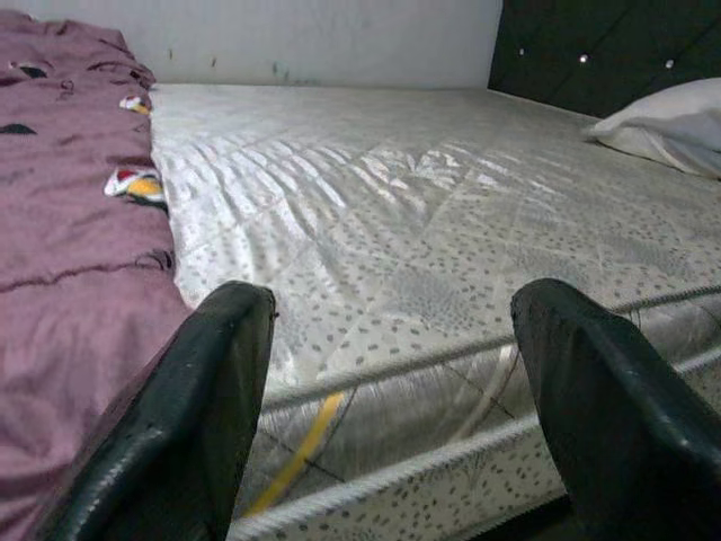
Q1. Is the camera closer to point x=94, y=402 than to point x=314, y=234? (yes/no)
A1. Yes.

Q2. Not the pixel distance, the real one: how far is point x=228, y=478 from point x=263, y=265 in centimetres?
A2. 38.4

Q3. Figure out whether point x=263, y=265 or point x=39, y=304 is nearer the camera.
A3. point x=39, y=304

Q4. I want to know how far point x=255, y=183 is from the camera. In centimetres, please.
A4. 65.1

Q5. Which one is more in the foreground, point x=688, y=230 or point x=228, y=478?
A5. point x=228, y=478

